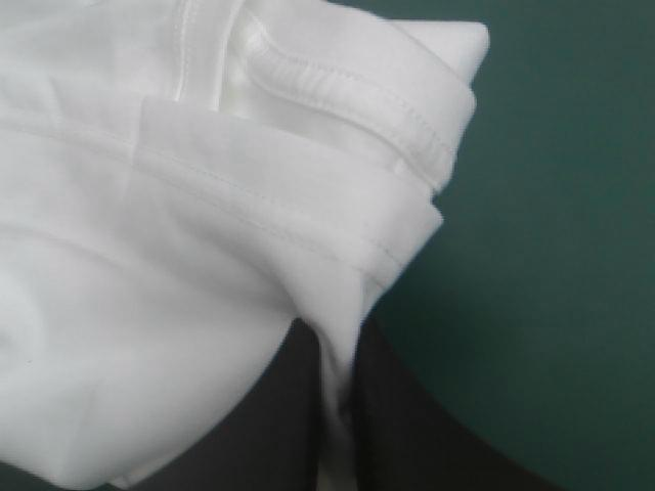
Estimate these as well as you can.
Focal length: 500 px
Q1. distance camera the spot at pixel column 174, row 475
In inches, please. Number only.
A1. 2.4

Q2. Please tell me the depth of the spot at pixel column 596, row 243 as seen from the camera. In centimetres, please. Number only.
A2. 17.4

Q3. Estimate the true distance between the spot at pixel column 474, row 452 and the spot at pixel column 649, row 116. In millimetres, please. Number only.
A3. 157

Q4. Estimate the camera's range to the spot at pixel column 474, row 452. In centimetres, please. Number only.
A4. 6.8

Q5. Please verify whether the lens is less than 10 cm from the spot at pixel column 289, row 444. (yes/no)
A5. yes

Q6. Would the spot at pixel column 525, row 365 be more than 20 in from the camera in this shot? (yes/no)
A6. no

